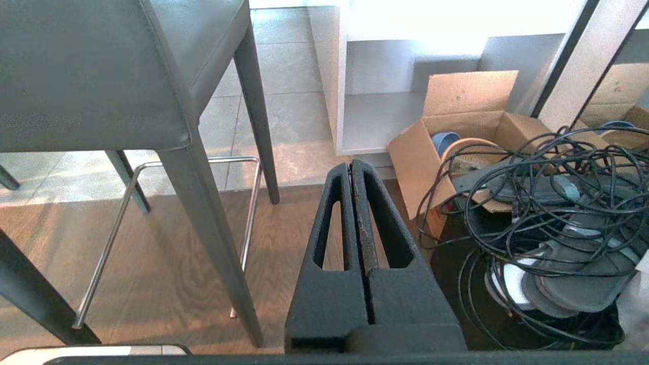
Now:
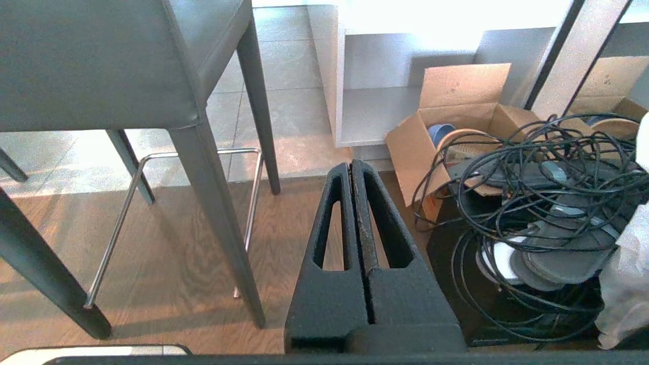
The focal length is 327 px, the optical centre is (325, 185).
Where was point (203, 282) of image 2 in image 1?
[199, 297]
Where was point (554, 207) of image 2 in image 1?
[568, 226]
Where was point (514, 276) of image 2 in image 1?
[525, 300]
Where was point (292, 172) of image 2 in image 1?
[291, 180]
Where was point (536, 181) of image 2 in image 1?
[547, 197]
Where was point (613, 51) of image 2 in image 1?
[625, 59]
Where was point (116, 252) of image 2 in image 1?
[109, 264]
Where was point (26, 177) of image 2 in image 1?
[18, 185]
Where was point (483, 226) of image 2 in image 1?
[492, 246]
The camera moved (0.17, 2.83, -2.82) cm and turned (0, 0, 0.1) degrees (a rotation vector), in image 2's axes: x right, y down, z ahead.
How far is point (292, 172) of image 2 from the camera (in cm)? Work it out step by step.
Match in image 1: (291, 180)
Lens distortion: small
Without the rotation = (291, 180) rotated by (0, 0, -0.1) degrees = (291, 180)
Disparity in y = 180 - 172 = 8 px, too small to triangulate
Estimated depth ~ 105.9 cm
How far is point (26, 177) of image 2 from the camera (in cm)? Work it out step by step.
Match in image 1: (18, 185)
Lens distortion: small
Without the rotation = (18, 185) rotated by (0, 0, -0.1) degrees = (18, 186)
Disparity in y = 186 - 177 = 9 px, too small to triangulate
Estimated depth ~ 104.8 cm
